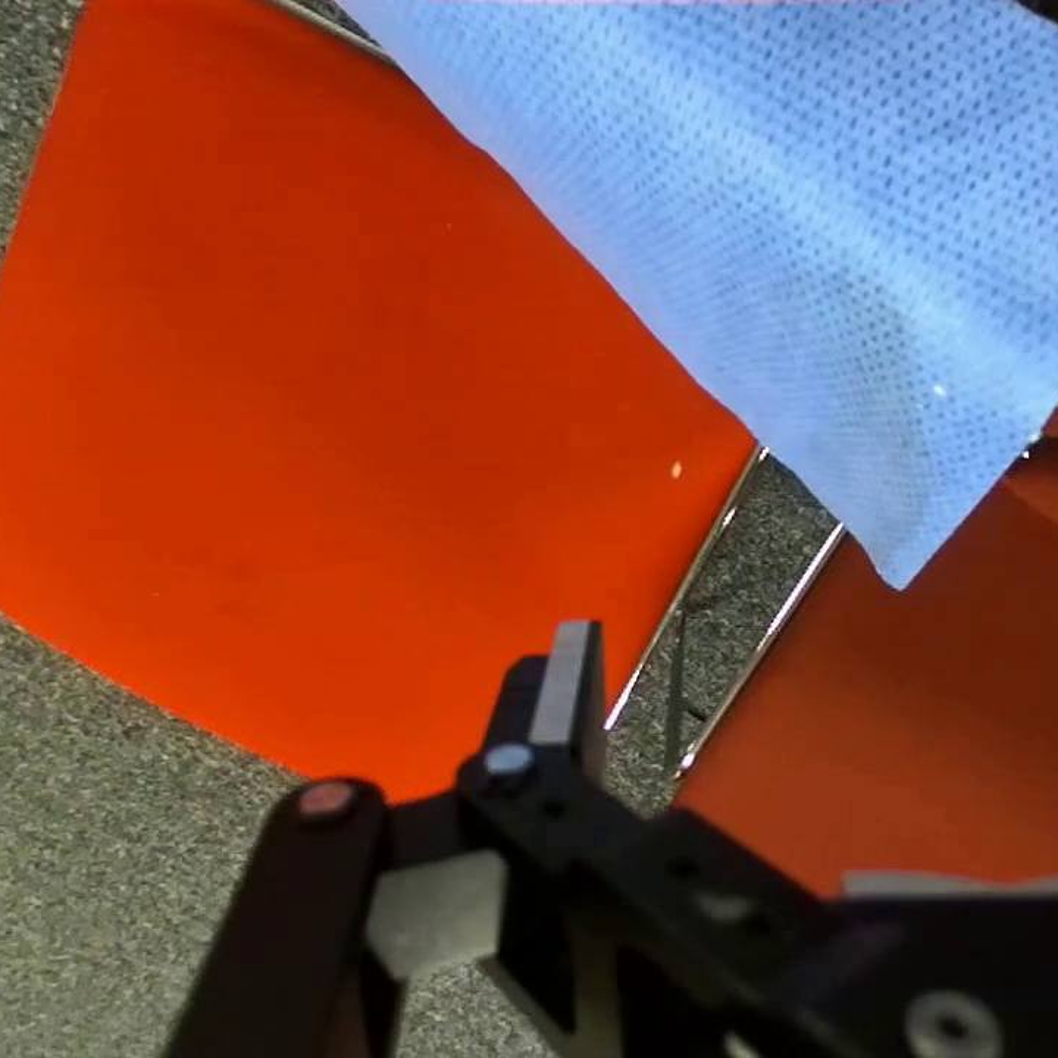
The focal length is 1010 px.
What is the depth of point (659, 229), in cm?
25.4
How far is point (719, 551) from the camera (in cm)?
106.4
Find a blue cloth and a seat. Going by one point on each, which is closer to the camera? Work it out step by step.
Blue cloth: at (847, 178), depth: about 21.5 cm
Seat: at (344, 450), depth: about 58.9 cm
Depths: 21.5 < 58.9
Closer: blue cloth
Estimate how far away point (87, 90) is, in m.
0.542
